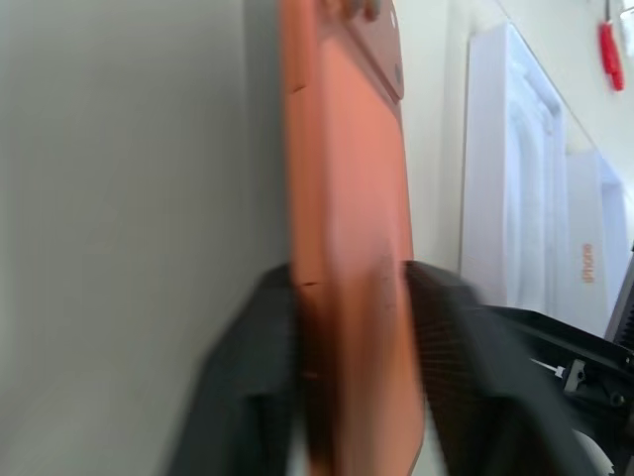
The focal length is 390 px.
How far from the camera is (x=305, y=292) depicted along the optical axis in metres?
0.075

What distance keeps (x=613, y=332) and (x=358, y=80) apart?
151mm

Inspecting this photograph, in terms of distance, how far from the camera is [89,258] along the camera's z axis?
3.30 inches

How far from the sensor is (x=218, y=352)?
63mm

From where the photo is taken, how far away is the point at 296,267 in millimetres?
76

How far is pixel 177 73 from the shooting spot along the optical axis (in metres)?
0.099

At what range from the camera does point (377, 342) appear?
0.312 feet

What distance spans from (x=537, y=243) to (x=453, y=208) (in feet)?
0.321

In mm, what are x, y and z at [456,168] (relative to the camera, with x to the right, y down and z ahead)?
(74, -38, 208)

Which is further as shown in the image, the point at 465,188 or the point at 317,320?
the point at 465,188

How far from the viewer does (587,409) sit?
14.0 centimetres

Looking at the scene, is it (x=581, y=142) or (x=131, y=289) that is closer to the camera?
(x=131, y=289)

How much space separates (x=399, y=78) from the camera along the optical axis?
0.152 m

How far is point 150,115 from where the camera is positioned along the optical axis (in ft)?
0.307

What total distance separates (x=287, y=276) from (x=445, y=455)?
4.4 centimetres

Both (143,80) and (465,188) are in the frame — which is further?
(465,188)

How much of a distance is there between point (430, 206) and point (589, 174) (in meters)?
0.202

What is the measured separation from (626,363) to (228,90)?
0.551ft

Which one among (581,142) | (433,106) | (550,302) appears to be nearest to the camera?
(433,106)

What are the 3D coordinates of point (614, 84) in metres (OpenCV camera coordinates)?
(0.416, -0.217, 0.539)

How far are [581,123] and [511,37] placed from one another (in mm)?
244

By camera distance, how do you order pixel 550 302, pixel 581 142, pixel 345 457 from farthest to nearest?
pixel 581 142
pixel 550 302
pixel 345 457

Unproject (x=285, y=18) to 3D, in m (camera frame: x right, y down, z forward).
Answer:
(-0.006, -0.046, 0.080)
